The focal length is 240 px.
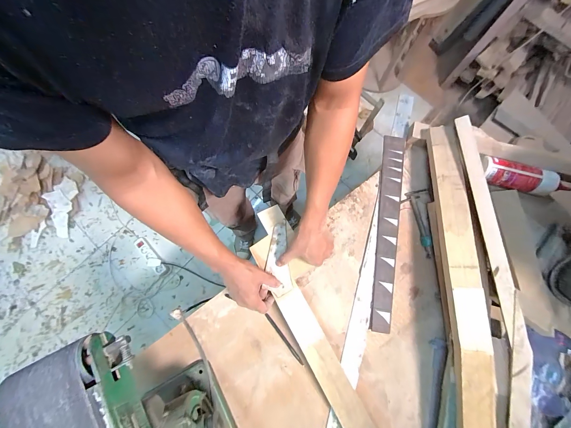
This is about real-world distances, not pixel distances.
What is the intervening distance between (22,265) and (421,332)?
174.6 cm

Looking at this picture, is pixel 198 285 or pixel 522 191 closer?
pixel 522 191

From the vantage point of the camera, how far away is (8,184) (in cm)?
130.0

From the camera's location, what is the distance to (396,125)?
68.8 centimetres

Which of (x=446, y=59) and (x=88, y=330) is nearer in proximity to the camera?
(x=88, y=330)

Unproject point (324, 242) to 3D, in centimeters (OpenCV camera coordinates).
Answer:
(8.1, 5.8, 50.0)

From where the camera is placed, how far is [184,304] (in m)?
1.204

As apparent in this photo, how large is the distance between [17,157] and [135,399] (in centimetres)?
172.7

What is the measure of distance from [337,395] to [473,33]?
2077 mm

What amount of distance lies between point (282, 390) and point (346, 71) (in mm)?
622

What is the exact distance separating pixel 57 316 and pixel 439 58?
265.6cm

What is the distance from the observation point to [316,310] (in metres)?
0.580

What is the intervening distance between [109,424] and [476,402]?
60.5 centimetres

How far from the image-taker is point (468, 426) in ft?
1.488

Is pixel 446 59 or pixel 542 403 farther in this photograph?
pixel 446 59

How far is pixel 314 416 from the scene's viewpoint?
1.711 feet

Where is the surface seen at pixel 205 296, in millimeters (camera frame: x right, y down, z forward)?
(-405, 417, 1222)

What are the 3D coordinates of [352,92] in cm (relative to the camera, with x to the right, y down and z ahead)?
(9.1, -16.5, 32.9)

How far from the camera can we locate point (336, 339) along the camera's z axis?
1.861 feet

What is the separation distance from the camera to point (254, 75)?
0.241 m

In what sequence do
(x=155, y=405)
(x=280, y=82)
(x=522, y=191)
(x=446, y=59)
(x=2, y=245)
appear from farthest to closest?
(x=446, y=59) > (x=2, y=245) > (x=522, y=191) > (x=155, y=405) > (x=280, y=82)

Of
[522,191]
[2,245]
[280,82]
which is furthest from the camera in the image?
[2,245]

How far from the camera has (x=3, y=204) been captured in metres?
1.248
